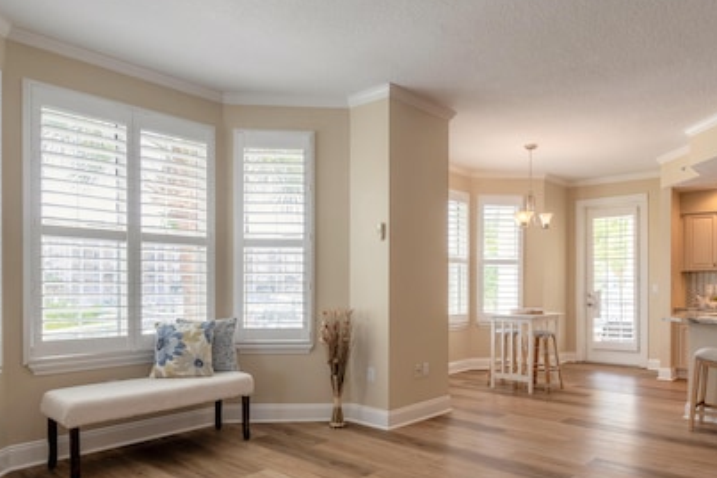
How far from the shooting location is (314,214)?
482 centimetres

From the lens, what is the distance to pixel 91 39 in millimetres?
3989

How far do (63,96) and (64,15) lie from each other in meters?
0.62

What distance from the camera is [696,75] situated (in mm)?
3923

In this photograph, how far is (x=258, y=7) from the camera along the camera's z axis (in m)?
3.39

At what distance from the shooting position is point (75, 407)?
133 inches

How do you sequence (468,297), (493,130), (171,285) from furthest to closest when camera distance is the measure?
(468,297) > (493,130) > (171,285)

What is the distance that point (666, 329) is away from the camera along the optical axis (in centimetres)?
633

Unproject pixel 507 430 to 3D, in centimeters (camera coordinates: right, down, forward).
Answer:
(123, 157, 416)

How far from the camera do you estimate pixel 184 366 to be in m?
4.13

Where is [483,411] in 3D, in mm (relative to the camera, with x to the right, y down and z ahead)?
(1179, 1629, 4832)

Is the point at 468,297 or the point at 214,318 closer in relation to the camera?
the point at 214,318

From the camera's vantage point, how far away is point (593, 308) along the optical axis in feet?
25.0

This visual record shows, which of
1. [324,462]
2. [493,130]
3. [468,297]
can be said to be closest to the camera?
[324,462]

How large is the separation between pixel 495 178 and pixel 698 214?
271 centimetres

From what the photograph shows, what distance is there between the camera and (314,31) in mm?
3642

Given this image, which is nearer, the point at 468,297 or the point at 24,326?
the point at 24,326

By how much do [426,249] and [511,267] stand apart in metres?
3.14

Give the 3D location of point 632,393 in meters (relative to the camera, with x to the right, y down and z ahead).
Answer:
(3.00, 1.69, 5.42)

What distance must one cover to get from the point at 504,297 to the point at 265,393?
13.1 ft

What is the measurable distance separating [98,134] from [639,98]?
4297mm

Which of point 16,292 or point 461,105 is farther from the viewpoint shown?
point 461,105

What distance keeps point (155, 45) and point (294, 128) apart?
126 centimetres
